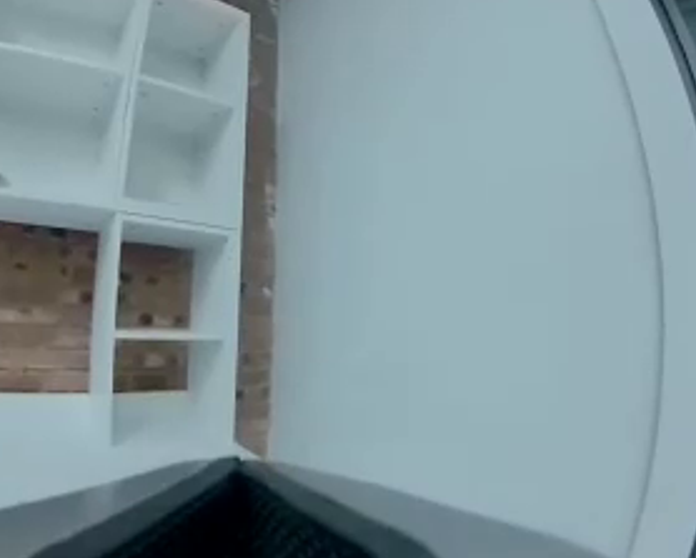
Operator: Give me the difference in range between the spot at pixel (321, 103) and the spot at pixel (186, 171), the first being farther.
Robot: About 17.3 cm.
Operator: i need the depth for the spot at pixel (26, 296)
Robot: About 72.5 cm.
Operator: For the spot at pixel (569, 341) and the spot at pixel (469, 61), whose distance to the camera is larger?
Robot: The spot at pixel (469, 61).
Operator: is the spot at pixel (577, 76) behind the spot at pixel (214, 409) depth-wise
Return a boolean.
Robot: False
Operator: How much is the distance from the spot at pixel (214, 409) to the spot at pixel (321, 103)?
Robot: About 98.5 cm.
Operator: Distance from the spot at pixel (469, 61) to the spot at pixel (26, 296)?
Robot: About 121.7 cm.
